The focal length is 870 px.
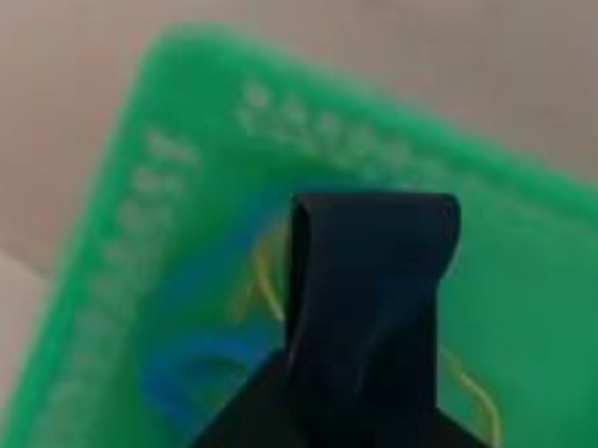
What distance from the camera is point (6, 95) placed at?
19.1 cm

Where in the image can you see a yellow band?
(266,269)

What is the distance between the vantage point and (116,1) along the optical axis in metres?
0.192

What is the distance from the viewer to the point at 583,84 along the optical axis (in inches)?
7.91

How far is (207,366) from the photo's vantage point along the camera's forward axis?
0.197 m

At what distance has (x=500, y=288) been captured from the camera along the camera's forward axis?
204mm

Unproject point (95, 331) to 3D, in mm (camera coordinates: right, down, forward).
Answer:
(-46, 24, 193)

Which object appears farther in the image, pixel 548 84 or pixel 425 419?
pixel 548 84

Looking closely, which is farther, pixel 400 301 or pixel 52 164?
pixel 52 164

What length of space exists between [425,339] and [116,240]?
109 mm

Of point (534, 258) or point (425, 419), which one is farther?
point (534, 258)

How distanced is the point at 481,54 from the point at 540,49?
0.013 m

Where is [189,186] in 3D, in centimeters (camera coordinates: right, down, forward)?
(-2.5, -0.8, 19.4)

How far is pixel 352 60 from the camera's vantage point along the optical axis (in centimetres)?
19.6

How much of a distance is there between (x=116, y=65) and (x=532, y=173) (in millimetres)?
95

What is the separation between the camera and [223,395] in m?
0.198

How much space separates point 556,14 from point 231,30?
73 mm

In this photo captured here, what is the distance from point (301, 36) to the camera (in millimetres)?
195
